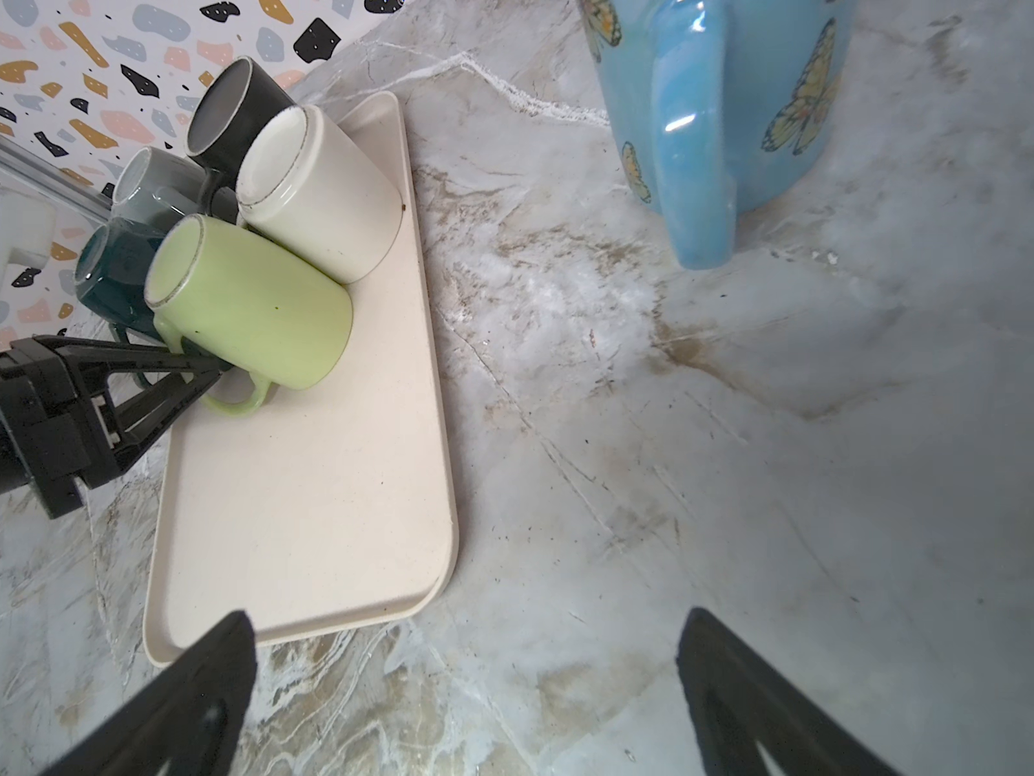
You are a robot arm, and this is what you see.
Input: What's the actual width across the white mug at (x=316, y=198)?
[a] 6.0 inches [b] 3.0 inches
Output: b
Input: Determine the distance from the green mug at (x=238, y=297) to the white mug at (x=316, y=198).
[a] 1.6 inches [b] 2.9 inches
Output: b
